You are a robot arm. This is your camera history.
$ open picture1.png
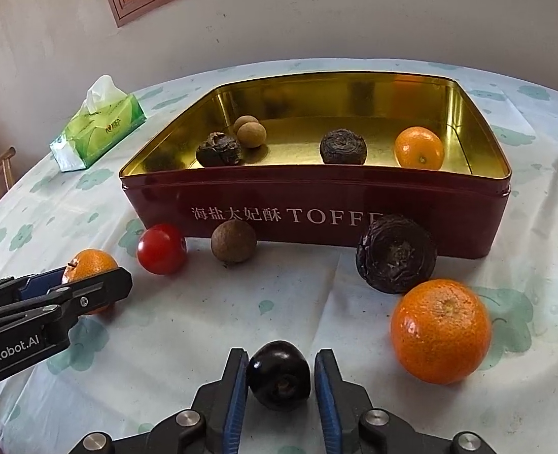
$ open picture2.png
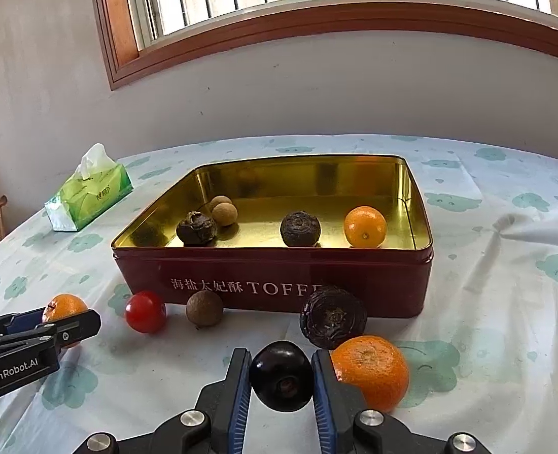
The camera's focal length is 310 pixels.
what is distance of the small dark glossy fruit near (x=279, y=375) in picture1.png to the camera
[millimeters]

I'd say 102 mm.

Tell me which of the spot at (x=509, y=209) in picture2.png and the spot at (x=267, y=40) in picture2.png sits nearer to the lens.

The spot at (x=509, y=209) in picture2.png, it seems.

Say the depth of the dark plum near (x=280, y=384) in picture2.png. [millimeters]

I'd say 101 mm.

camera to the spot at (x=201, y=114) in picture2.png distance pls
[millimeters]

About 804 mm.

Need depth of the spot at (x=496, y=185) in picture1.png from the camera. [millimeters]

Roughly 117 mm from the viewpoint.

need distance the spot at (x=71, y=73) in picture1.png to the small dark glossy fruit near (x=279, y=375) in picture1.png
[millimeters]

I'd say 1359 mm.

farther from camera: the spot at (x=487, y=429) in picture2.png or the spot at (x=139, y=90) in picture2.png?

It's the spot at (x=139, y=90) in picture2.png.

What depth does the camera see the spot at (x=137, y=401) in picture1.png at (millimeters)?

122 mm, roughly.

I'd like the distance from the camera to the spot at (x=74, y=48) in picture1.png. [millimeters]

841 mm, roughly.

